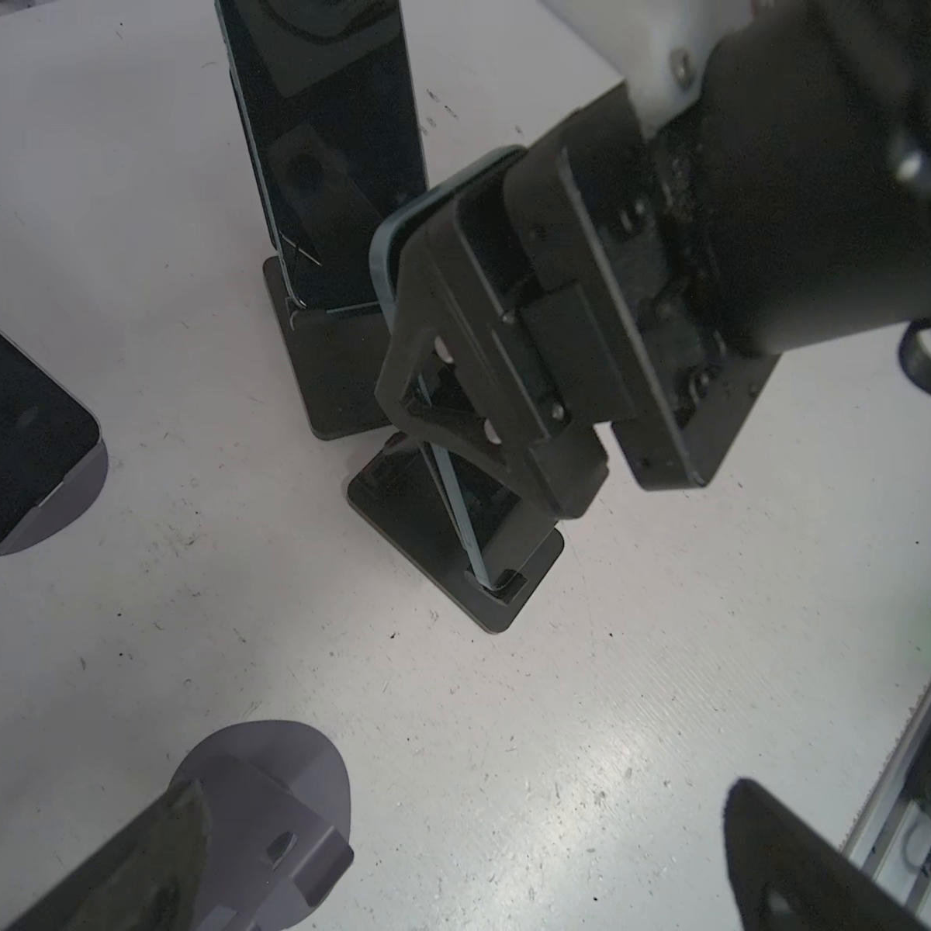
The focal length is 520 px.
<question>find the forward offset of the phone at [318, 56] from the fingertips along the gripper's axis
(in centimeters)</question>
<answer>In the gripper's forward direction, the gap from the tips to the phone at [318, 56] measures 20.7 cm.</answer>
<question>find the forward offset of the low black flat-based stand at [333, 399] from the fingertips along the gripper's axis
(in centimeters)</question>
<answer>In the gripper's forward direction, the gap from the tips to the low black flat-based stand at [333, 399] measures 23.2 cm.</answer>
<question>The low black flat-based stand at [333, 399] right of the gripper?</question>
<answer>No.</answer>
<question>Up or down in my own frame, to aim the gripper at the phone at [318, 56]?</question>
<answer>In the gripper's frame, pointing straight at the phone at [318, 56] requires the gripper to move up.</answer>
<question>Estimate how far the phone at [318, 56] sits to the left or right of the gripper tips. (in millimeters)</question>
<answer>Seen from the wrist camera, the phone at [318, 56] is offset from the fingertips by 52 mm left.</answer>
